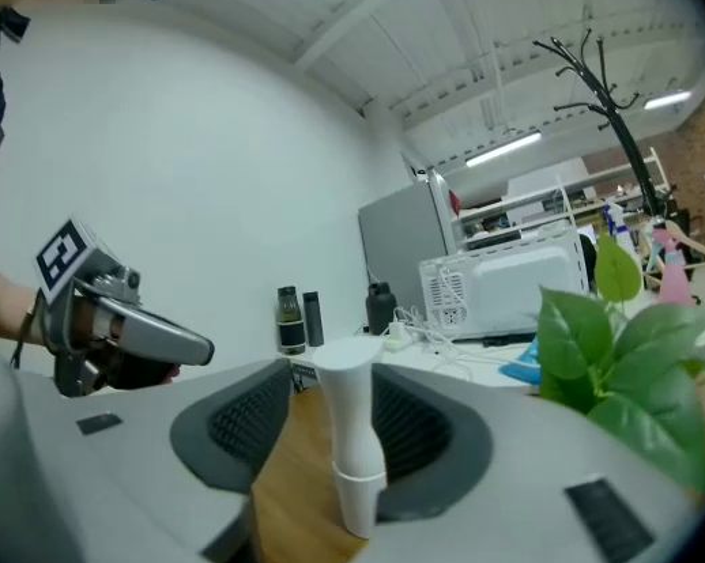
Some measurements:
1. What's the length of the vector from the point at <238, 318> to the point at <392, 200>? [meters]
0.987 m
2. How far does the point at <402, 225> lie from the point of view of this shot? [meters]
1.102 m
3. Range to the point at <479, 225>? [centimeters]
327.7 cm
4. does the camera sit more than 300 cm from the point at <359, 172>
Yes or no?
no
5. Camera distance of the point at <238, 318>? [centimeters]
64.1 cm
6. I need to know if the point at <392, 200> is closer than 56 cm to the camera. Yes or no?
no
